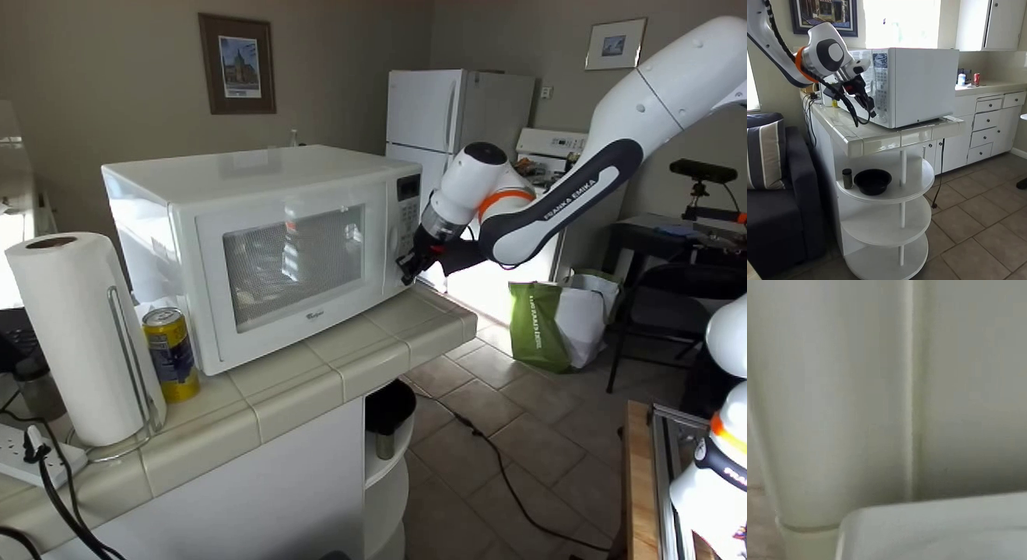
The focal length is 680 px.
(1) The large oval button at (953, 558) — depth? I need it in inches.
Solution: 7.5
(2) Kindly provide the distance between pixel (782, 434) and the large oval button at (953, 558). I need it in inches.
Solution: 2.7
(3) the depth at pixel (937, 332)? I need it in inches.
Solution: 7.5
(4) closer one? pixel (850, 429) / pixel (831, 532)
Solution: pixel (850, 429)
(5) What is the direct line distance between pixel (831, 532) and pixel (937, 332)? I need it in inches.
Solution: 3.8
(6) camera to pixel (983, 390) distance pls
I need it in inches.
Solution: 8.0
